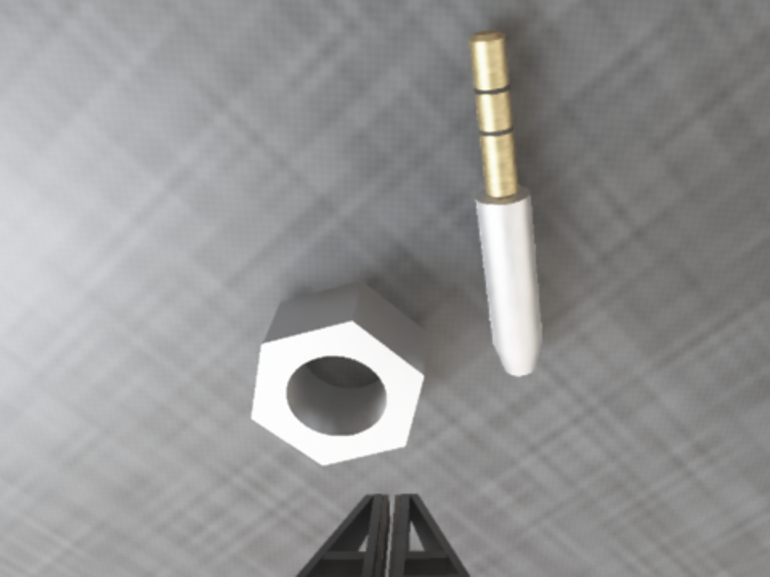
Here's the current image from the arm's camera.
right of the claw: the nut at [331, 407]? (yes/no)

No.

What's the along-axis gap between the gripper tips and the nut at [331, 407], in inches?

About 1.2 inches.

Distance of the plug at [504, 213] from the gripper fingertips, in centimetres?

That's about 5.8 centimetres.

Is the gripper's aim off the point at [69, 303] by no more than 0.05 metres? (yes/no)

No.

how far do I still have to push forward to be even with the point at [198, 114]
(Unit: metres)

Approximately 0.038 metres.

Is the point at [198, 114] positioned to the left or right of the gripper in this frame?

It's left for the point at [198, 114].

